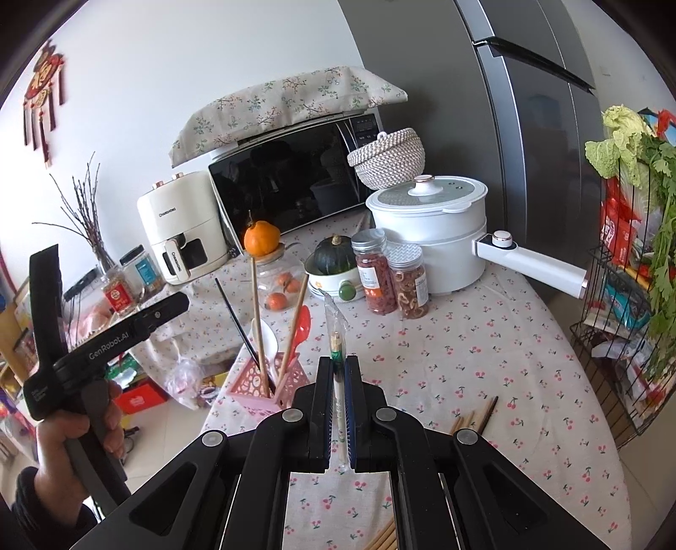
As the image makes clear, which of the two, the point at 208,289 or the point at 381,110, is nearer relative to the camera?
the point at 208,289

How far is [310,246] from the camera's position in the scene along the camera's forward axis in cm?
70.5

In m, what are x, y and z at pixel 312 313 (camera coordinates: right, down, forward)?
(-0.058, 0.032, 0.535)

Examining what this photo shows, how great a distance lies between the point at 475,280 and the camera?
44.8 centimetres

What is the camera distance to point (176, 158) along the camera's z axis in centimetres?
41.5

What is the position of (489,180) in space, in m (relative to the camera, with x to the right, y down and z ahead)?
(0.376, -0.295, 0.529)

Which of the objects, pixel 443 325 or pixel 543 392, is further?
pixel 443 325

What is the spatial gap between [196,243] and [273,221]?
0.751 feet

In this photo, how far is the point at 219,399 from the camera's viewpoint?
40.3 cm

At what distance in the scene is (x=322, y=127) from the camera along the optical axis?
0.541 meters

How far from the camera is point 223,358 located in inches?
28.54

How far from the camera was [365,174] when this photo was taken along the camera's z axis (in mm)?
506

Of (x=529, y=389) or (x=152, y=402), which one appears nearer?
(x=529, y=389)

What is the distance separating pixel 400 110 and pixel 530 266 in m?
0.699

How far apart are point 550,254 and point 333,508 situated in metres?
0.809

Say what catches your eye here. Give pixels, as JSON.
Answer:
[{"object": "holder", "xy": [271, 381]}, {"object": "wire rack", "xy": [617, 339]}]

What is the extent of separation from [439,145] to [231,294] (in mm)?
750

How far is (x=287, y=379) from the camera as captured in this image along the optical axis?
0.282m
